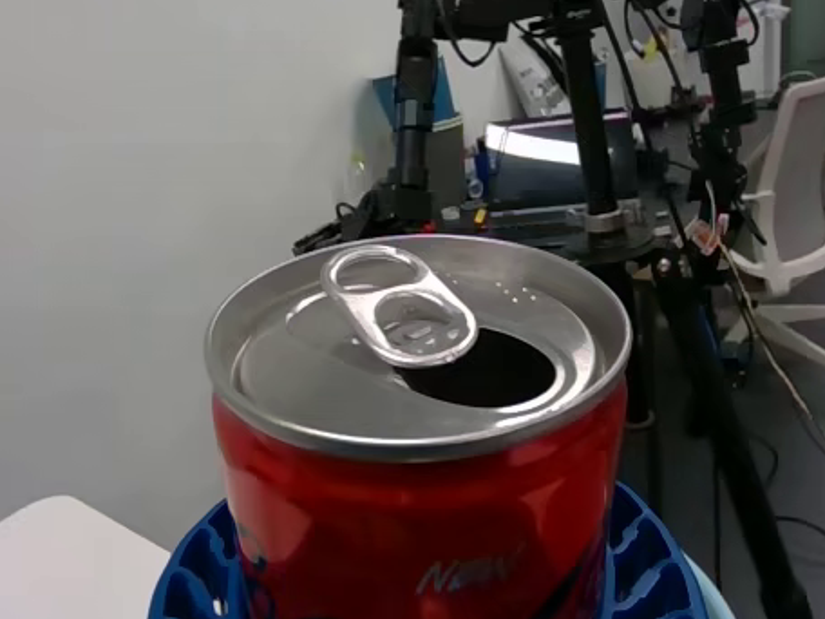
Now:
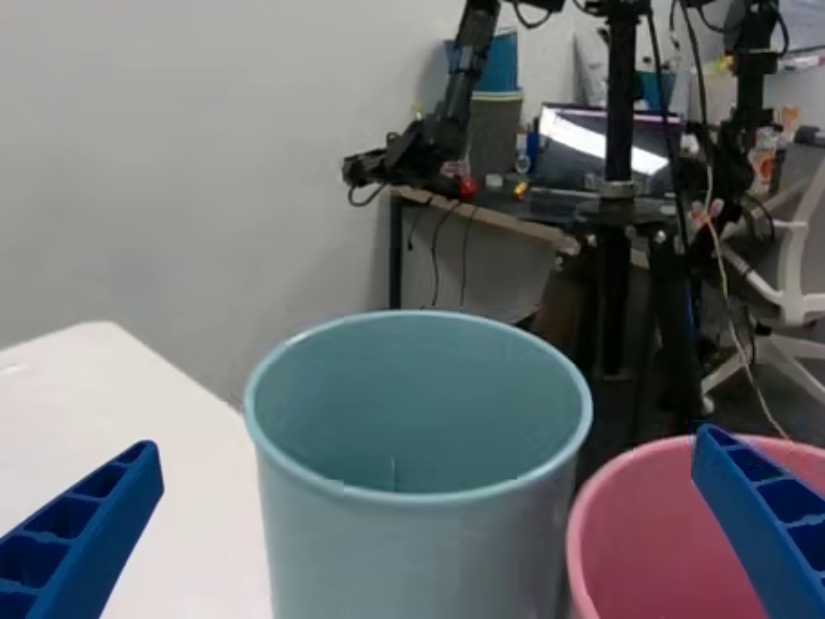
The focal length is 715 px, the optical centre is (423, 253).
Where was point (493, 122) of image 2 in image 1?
[437, 153]
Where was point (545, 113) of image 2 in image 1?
[490, 132]
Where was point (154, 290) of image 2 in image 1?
[114, 412]
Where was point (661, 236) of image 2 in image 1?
[664, 263]
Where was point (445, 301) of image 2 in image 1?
hidden
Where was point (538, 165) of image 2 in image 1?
[493, 188]
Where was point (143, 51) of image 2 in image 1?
[49, 159]
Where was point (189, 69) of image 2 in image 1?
[104, 168]
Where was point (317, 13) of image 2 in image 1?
[231, 79]
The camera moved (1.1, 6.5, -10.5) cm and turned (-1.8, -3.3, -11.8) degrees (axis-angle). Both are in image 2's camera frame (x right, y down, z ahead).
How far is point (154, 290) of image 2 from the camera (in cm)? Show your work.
Match in image 1: (114, 412)
Lens distortion: small
With the camera's turn undone = (114, 412) rotated by (1.8, 3.3, 11.8) degrees = (140, 325)
Shift in y = 325 − 290 = 35 px
Pixels from centre = 325 − 253 = 72 px
Depth = (focal length × move down − pixels from centre × move ahead) / shift = (715 × 6.5 − 72 × (-10.5)) / 35 = (4647.5 − (-756)) / 35 = 5403.5 / 35 = 154.4 cm
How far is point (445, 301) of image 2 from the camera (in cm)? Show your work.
Match in image 1: hidden, so can't triangulate
Depth ≈ 225.9 cm
